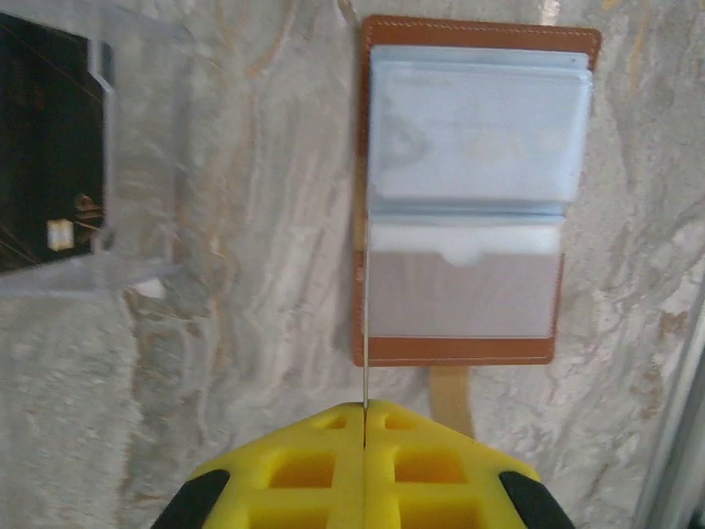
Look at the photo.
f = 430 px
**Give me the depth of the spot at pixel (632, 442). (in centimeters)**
about 26.5 centimetres

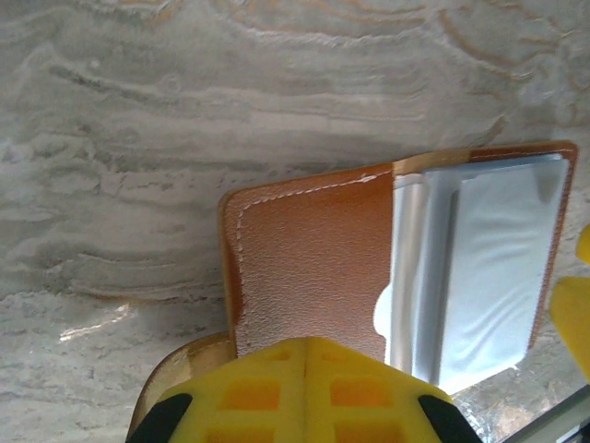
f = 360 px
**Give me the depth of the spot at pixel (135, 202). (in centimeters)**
about 9.5 centimetres

